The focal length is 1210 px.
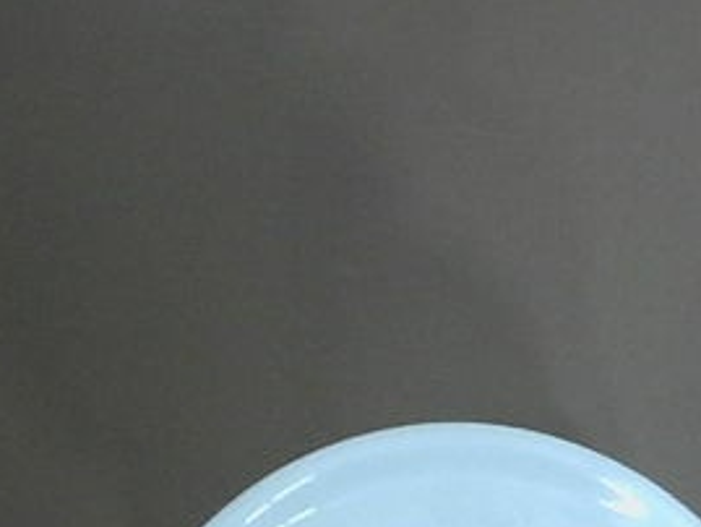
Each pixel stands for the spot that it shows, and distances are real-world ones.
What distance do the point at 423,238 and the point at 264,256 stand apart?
43mm

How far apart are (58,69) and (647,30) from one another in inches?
6.24

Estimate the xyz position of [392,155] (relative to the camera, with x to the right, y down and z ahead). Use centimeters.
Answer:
(1.1, -2.9, 32.4)

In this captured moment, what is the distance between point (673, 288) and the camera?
1.050 feet

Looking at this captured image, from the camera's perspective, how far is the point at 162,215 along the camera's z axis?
0.326m

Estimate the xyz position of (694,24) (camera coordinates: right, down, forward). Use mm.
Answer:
(92, -64, 320)

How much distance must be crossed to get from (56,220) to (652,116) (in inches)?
6.37

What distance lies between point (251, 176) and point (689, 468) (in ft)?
0.458

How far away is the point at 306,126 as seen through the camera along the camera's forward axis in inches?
12.78

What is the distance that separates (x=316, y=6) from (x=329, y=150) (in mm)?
39

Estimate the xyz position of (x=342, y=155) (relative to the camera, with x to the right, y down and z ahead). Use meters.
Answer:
(-0.002, -0.029, 0.324)

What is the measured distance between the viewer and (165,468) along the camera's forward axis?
325 millimetres

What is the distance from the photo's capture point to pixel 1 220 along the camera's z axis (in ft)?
1.074

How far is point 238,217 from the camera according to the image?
325 millimetres

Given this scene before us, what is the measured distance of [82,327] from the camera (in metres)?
0.326

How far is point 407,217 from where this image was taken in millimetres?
323

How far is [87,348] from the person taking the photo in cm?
32.6

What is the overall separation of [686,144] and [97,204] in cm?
15.8
